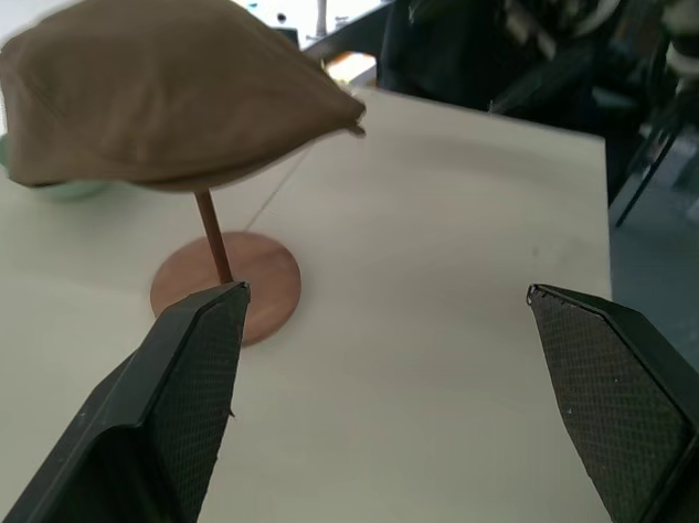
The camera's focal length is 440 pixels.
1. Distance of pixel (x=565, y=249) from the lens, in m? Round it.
About 0.47m.
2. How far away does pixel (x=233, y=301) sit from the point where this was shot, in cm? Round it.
Pixel (x=233, y=301) sits about 9cm away.
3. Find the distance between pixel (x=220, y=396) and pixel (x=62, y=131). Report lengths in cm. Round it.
Roughly 20cm in a straight line.
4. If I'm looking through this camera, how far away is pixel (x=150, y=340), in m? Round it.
That's 0.07m.
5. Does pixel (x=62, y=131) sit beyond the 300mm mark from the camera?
no
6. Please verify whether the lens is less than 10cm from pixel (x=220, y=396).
yes
